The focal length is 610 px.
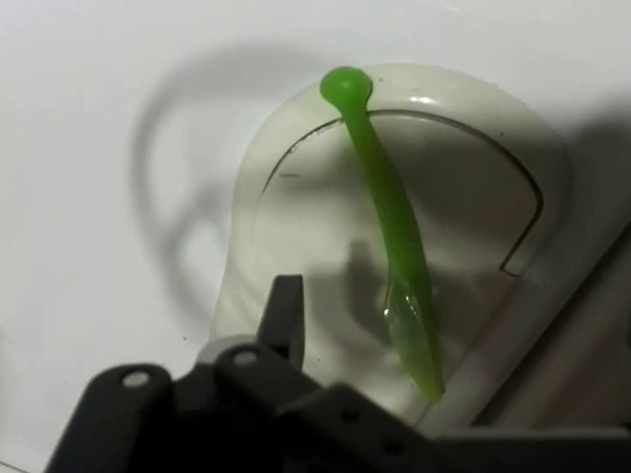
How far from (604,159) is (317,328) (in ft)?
0.504

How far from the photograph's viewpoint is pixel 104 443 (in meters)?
0.094

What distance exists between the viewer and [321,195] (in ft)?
0.865

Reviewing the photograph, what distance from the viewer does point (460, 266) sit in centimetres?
26.7

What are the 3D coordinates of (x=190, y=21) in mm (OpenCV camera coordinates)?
(-50, -87, 250)

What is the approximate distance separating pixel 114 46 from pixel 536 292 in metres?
0.214

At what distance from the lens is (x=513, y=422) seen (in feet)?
1.072

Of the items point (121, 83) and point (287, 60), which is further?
point (121, 83)

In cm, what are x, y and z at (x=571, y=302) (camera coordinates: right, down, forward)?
(12.0, 3.1, 28.2)

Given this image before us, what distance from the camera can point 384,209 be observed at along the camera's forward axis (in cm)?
25.5

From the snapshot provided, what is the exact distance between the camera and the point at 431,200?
253 mm

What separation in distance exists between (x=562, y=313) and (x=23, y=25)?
274 mm

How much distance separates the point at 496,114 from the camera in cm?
23.3

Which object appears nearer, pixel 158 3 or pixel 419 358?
pixel 158 3

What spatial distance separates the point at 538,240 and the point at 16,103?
0.796 ft

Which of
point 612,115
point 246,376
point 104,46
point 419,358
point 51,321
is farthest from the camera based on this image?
point 51,321

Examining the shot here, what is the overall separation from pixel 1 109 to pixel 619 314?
0.995 feet

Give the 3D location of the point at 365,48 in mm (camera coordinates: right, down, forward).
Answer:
(20, -74, 237)

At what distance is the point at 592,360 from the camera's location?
29.4cm

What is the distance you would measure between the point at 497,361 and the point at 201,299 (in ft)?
0.510

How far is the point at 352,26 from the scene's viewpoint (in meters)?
0.234

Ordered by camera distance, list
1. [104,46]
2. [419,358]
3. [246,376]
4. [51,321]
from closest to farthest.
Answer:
[246,376] < [104,46] < [419,358] < [51,321]
